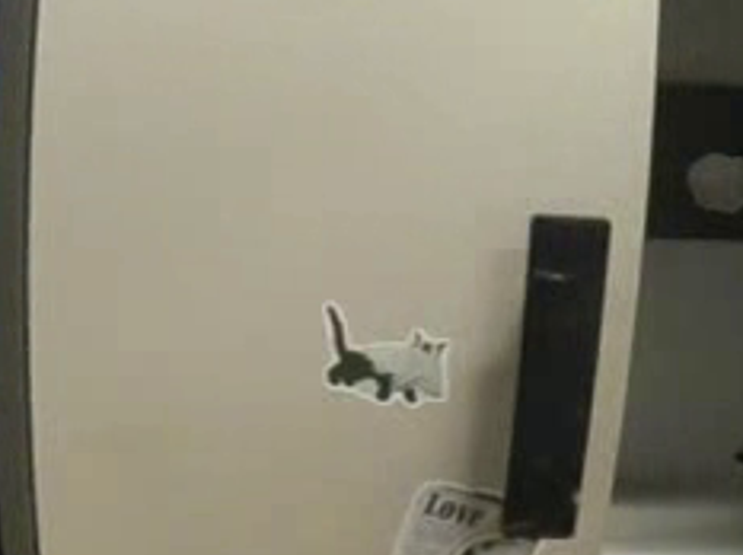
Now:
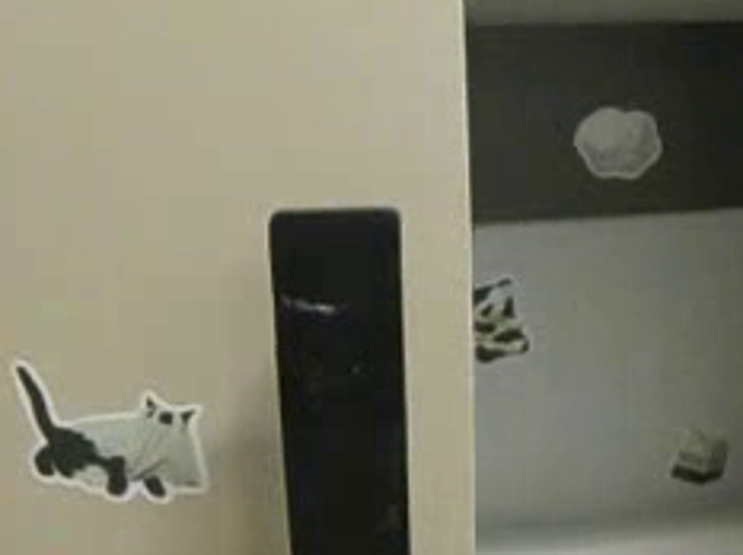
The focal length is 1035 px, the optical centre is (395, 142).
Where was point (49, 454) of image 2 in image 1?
[339, 369]
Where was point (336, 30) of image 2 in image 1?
[572, 102]
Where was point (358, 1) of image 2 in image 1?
[588, 84]
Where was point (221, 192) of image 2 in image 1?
[483, 203]
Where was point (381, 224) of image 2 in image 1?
[597, 232]
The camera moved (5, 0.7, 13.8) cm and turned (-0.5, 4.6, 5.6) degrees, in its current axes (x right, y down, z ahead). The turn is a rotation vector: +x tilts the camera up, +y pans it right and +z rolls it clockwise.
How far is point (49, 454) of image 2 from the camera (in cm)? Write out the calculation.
Same point in image 1: (339, 369)
Lens distortion: too large to triangulate
Depth by eye ≈ 26.9 cm
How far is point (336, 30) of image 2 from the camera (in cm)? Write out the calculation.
Same point in image 1: (572, 102)
Lens distortion: too large to triangulate
Depth by eye ≈ 26.6 cm
